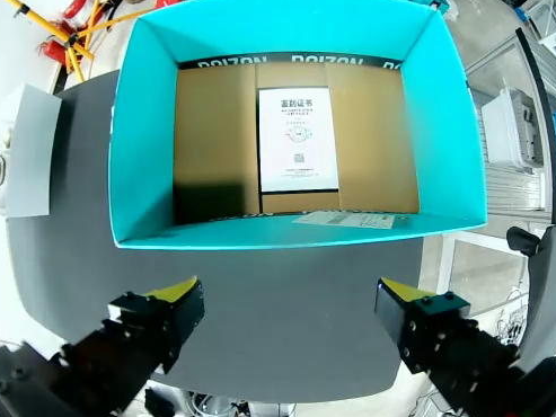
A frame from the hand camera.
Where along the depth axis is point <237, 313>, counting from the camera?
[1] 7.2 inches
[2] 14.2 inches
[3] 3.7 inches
2
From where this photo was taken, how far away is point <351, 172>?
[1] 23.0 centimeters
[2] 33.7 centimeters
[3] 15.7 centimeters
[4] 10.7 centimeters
2
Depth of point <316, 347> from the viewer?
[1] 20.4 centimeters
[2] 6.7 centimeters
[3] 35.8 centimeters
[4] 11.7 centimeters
3
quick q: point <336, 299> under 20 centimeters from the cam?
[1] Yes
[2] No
2
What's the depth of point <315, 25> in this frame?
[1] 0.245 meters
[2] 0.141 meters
1
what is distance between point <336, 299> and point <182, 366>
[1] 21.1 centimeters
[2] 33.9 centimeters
2
